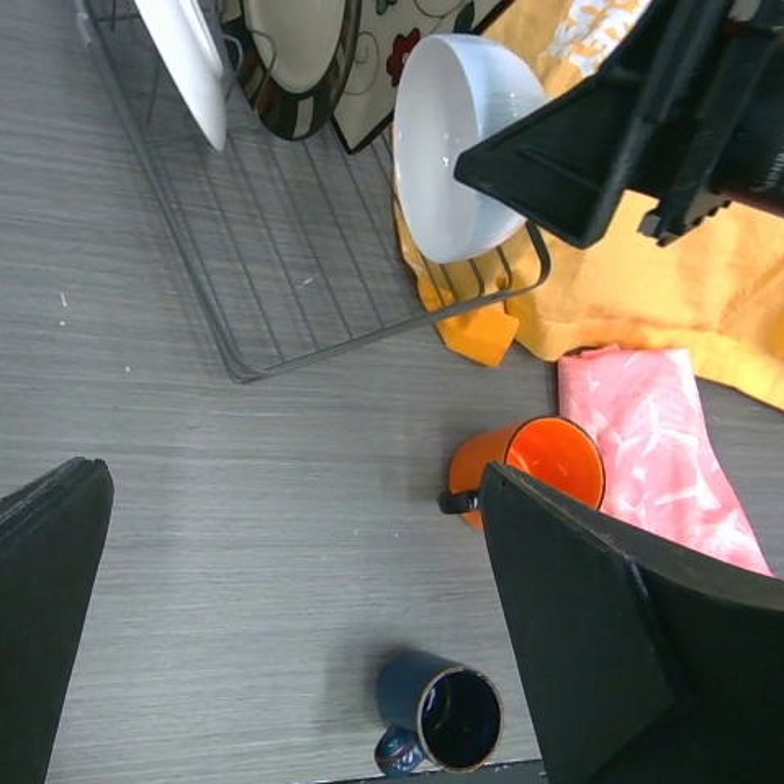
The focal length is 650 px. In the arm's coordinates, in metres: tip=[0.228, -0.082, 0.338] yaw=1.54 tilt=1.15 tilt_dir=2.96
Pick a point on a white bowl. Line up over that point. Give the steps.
White bowl: pixel (465, 89)
Where the gripper would land: (154, 531)
Gap right in the picture: about 0.112 m
Gap up in the picture: about 0.199 m
Picture right, in the arm's axes = (cos(yaw), sin(yaw)) = (cos(1.54), sin(1.54)) = (0.031, 1.000)
Picture up, in the arm's axes = (-sin(yaw), cos(yaw)) = (-1.000, 0.031)
Move = gap right * picture right + gap up * picture up = 0.112 * (0.031, 1.000) + 0.199 * (-1.000, 0.031) = (-0.196, 0.118) m
New position = tip + move = (0.228, -0.082) + (-0.196, 0.118) = (0.032, 0.036) m
Distance to move = sqrt((-0.196)^2 + 0.118^2) = 0.229 m
Lined up already (within 0.02 m)? 0.229 >= 0.02, so no
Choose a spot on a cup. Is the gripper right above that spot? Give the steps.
Cup: pixel (455, 724)
Where the gripper would land: (154, 531)
Gap right in the picture: about 0.203 m
Gap up in the picture: about -0.131 m
Picture right, in the arm's axes = (cos(yaw), sin(yaw)) = (cos(1.54), sin(1.54)) = (0.031, 1.000)
Picture up, in the arm's axes = (-sin(yaw), cos(yaw)) = (-1.000, 0.031)
Move = gap right * picture right + gap up * picture up = 0.203 * (0.031, 1.000) + (-0.131) * (-1.000, 0.031) = (0.137, 0.199) m
New position = tip + move = (0.228, -0.082) + (0.137, 0.199) = (0.365, 0.117) m
Distance to move = sqrt(0.137^2 + 0.199^2) = 0.242 m
Lined up (within 0.02 m)? 0.242 >= 0.02, so no
